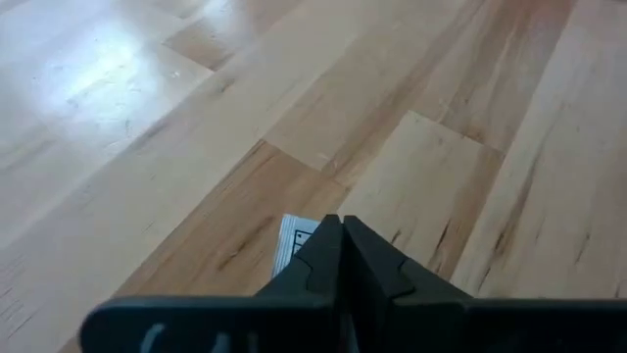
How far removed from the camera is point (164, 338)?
3.4 centimetres

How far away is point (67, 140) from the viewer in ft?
0.375

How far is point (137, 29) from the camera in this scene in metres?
0.144

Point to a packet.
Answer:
[293,238]

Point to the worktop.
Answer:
(460, 127)

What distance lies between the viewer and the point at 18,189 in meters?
0.105

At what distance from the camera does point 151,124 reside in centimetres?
11.9

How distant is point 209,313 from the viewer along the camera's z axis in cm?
3.4

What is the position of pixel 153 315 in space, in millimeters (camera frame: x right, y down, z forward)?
(-17, 15, 34)

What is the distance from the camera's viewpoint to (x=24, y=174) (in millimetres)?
108

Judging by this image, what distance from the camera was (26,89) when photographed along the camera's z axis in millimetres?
126

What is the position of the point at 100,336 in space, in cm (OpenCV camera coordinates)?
(-2.4, 1.7, 3.4)
